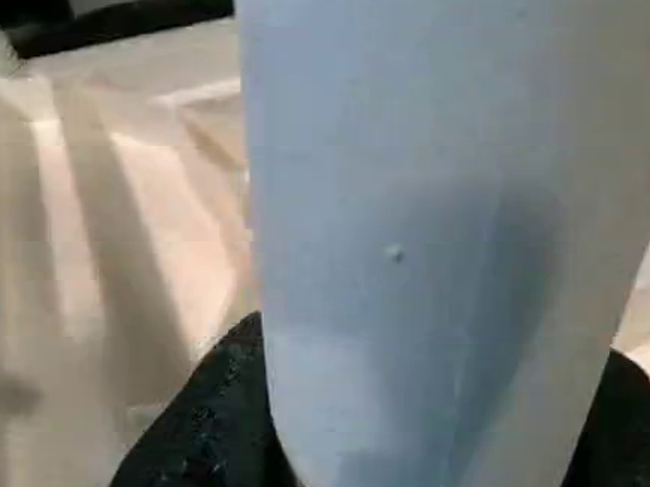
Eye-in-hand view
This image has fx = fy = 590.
Guess how far the surface at (398, 224) is from the lens. Round it.
Answer:
Somewhere near 5 centimeters.
Point to the white tapered tube leg, then give the depth in centimeters.
Answer:
(479, 228), 5 centimeters
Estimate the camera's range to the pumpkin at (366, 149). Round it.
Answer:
The camera can't see the pumpkin from here.
